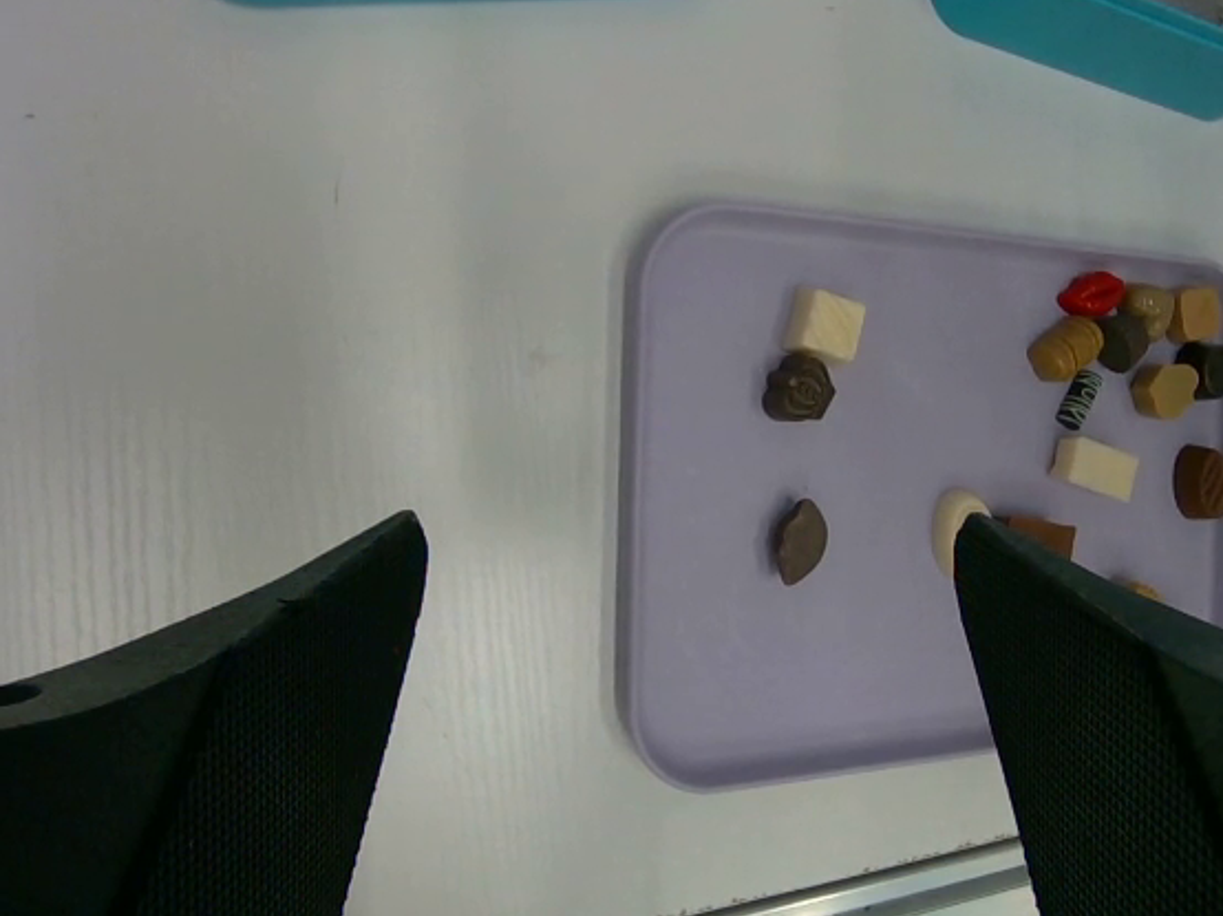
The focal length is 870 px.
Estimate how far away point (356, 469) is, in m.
0.285
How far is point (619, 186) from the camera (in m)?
0.314
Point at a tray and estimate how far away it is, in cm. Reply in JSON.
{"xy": [707, 652], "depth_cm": 33.0}
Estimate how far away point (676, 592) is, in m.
0.325
